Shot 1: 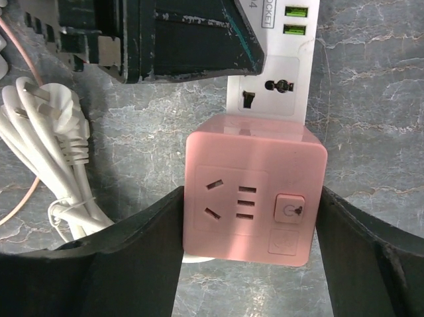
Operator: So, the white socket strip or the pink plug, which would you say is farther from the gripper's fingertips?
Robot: white socket strip
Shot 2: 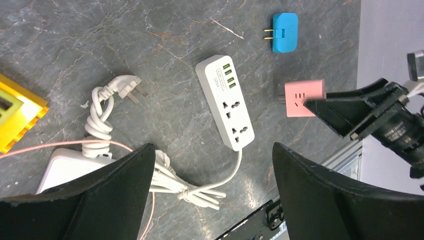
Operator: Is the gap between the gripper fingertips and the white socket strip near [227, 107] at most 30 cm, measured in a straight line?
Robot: Yes.
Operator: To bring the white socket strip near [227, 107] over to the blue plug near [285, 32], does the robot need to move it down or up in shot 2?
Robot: up
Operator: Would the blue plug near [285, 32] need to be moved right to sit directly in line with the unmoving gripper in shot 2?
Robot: No.
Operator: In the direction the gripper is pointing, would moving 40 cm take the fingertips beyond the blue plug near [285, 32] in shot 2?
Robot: Yes.
